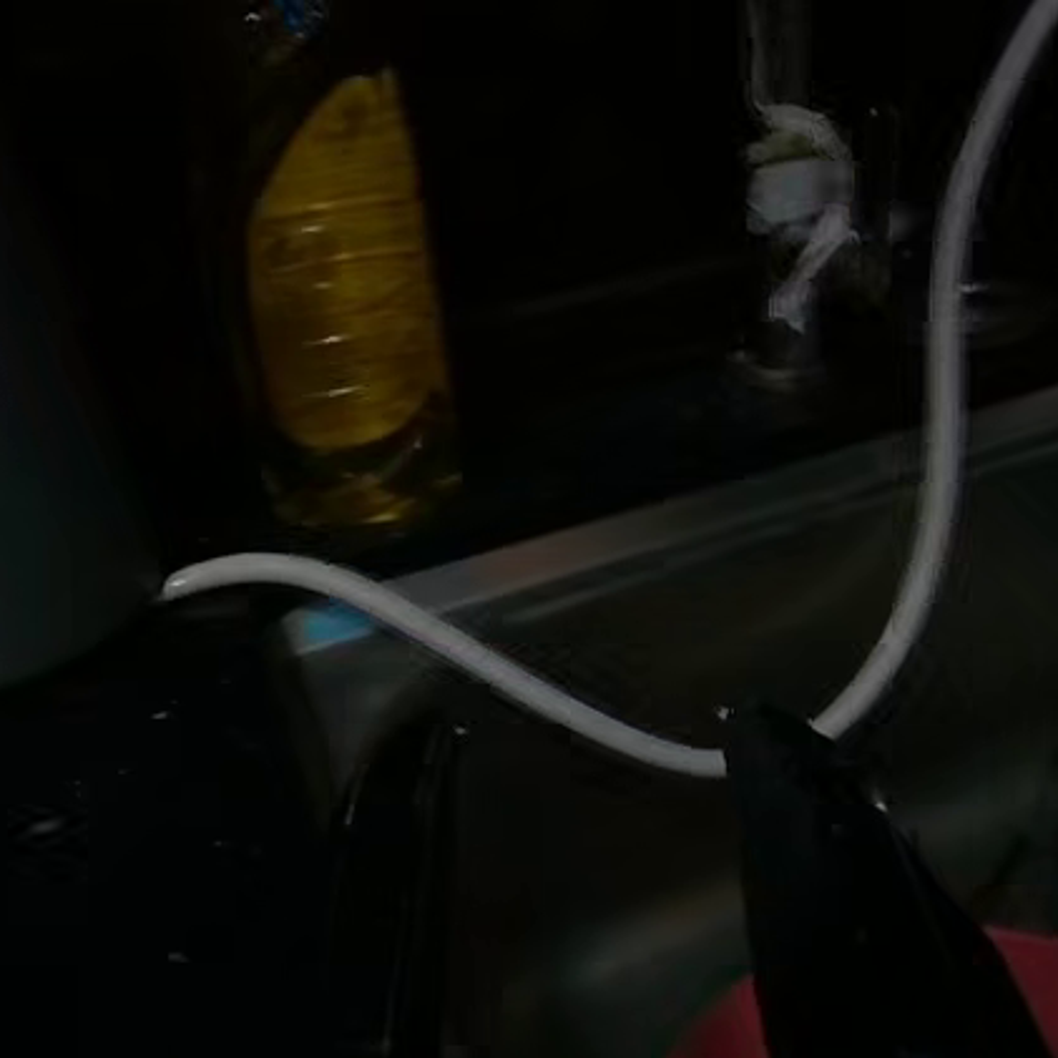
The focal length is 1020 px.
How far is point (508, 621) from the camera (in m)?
0.401
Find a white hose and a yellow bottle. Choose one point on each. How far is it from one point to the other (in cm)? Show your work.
White hose: at (398, 614), depth ≈ 37.6 cm
Yellow bottle: at (343, 277), depth ≈ 38.5 cm
Gap in the image plane ≈ 12.9 cm
Depth gap = 38.5 − 37.6 = 0.9 cm
Total distance = √(gap in the image plane² + depth gap²) = √(12.9² + 0.9²) = 12.9 cm
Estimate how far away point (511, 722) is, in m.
0.396
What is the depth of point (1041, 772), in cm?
52.5
